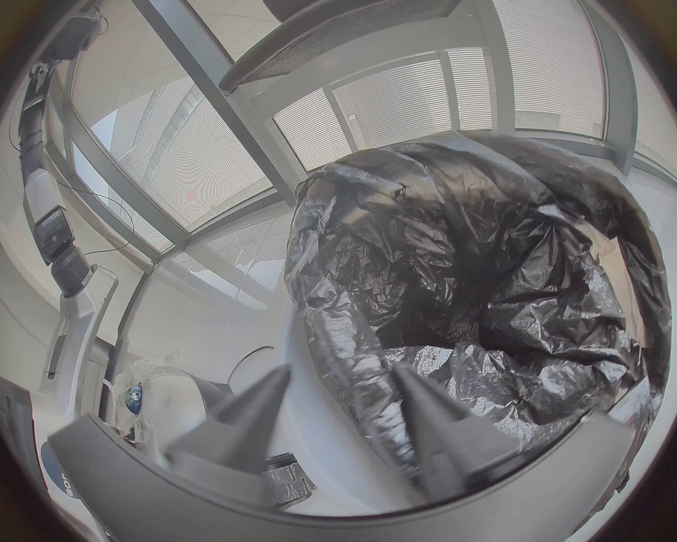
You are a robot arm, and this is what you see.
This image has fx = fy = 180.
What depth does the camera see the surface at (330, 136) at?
0.630 m

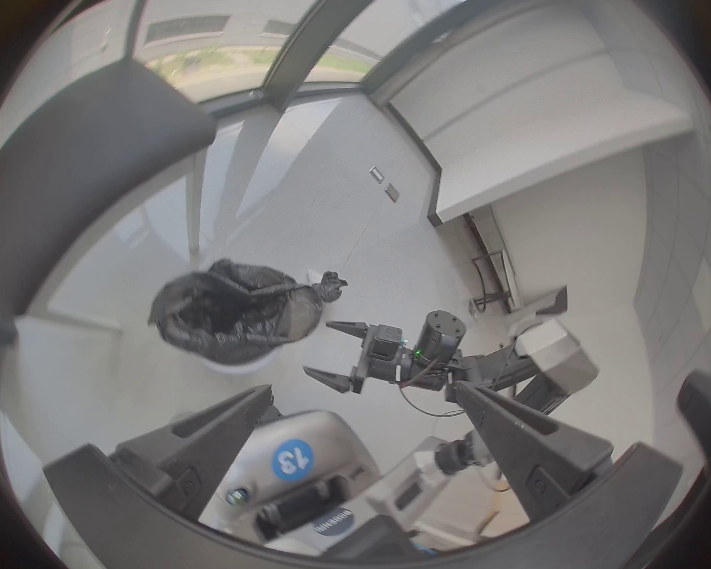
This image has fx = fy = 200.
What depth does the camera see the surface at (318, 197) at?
0.899 m

